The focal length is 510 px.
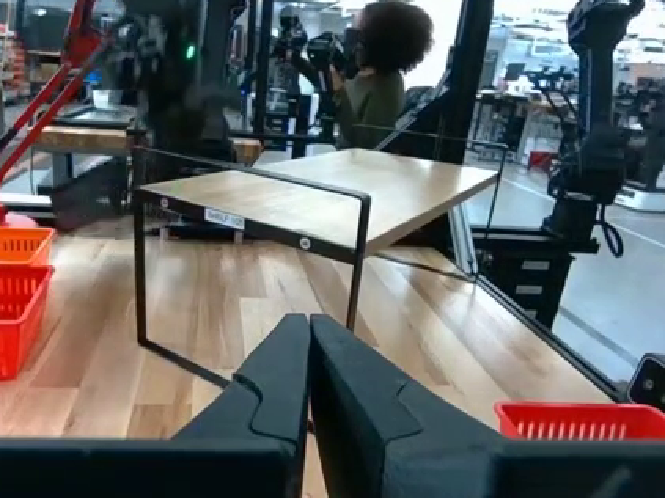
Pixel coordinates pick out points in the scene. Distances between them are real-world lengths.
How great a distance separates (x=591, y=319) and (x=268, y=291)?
2.693 m

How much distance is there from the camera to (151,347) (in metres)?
0.448

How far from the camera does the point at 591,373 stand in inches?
20.18

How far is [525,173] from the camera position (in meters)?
4.999

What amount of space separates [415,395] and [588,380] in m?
0.493

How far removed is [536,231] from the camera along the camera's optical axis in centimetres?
90.7

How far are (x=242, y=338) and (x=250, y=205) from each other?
183 mm

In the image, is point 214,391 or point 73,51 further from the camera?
point 73,51

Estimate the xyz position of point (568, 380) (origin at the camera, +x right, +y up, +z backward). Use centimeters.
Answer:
(21.3, -12.1, -49.3)

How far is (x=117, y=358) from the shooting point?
1.391 ft

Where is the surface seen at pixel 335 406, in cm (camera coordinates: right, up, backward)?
(0.0, -2.5, -8.0)

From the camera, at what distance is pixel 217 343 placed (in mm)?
475

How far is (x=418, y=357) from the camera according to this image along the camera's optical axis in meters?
0.498

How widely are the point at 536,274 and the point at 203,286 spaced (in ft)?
1.856

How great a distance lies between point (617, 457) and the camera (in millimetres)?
37

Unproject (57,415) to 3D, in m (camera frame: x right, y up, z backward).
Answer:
(-0.200, -0.122, -0.347)

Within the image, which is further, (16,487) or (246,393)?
(246,393)

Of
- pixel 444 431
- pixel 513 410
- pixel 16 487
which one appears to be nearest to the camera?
pixel 16 487

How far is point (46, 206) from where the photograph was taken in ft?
2.414

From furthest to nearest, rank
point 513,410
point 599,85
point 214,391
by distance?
point 599,85 > point 214,391 > point 513,410

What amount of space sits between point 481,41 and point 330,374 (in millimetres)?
755

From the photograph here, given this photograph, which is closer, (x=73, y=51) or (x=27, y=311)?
(x=27, y=311)

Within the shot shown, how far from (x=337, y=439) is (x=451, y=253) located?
74.2 cm
